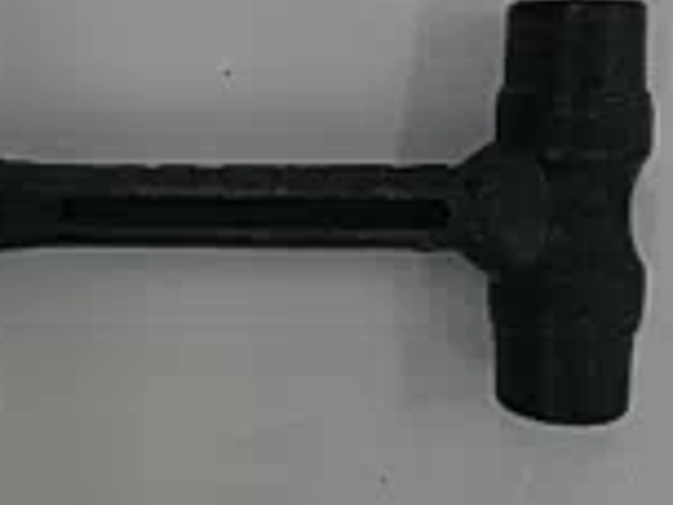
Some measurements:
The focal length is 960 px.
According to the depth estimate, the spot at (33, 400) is 17.7 cm from the camera.
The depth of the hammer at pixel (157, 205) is 16.0 cm.
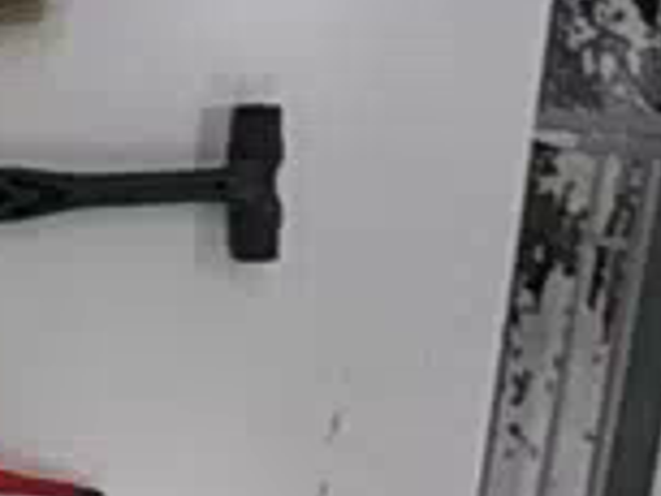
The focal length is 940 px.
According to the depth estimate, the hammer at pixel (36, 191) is 34.2 cm from the camera.
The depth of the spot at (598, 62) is 199.7 cm.
